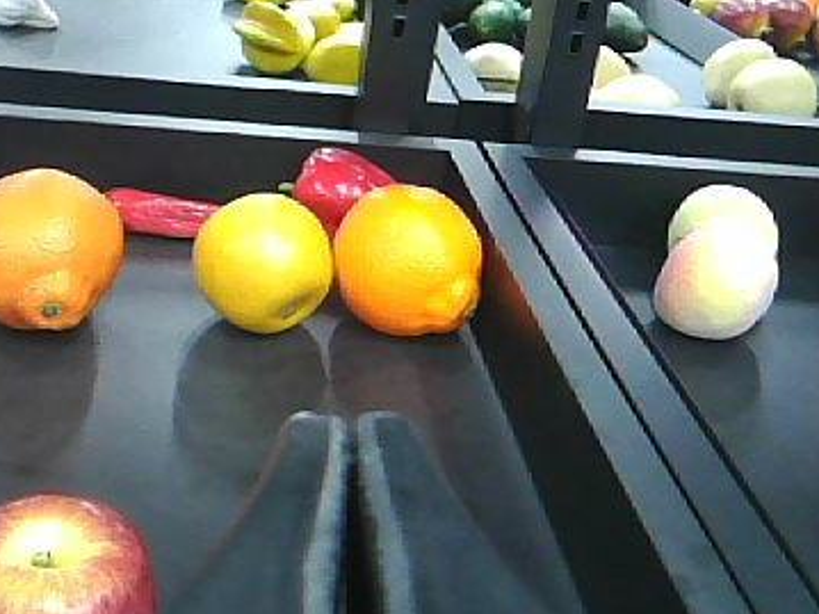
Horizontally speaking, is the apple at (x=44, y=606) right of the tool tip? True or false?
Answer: False
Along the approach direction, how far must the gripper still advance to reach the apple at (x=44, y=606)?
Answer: ~20.5 cm
